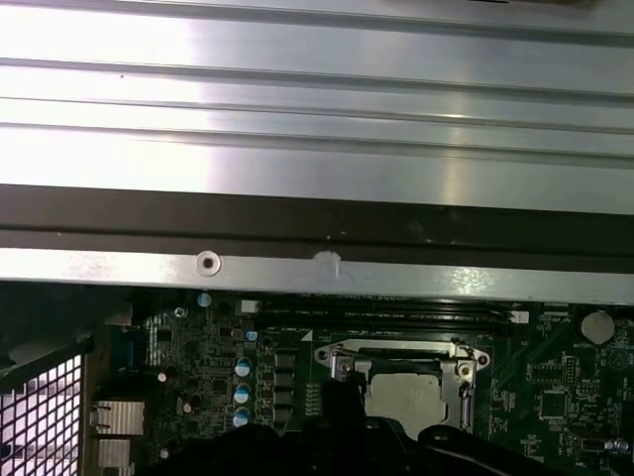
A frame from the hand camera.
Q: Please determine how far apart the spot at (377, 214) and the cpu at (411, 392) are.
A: The distance of the spot at (377, 214) from the cpu at (411, 392) is about 6.9 inches.
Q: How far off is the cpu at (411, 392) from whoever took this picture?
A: The camera's distance to the cpu at (411, 392) comes out to 8.7 inches.
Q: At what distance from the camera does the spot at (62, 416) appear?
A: The camera's distance to the spot at (62, 416) comes out to 6.8 inches.
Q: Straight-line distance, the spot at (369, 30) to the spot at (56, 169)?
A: Straight-line distance, the spot at (369, 30) to the spot at (56, 169): 8.4 inches.
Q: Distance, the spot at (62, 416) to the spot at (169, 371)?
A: From the spot at (62, 416) to the spot at (169, 371) it is 2.3 inches.
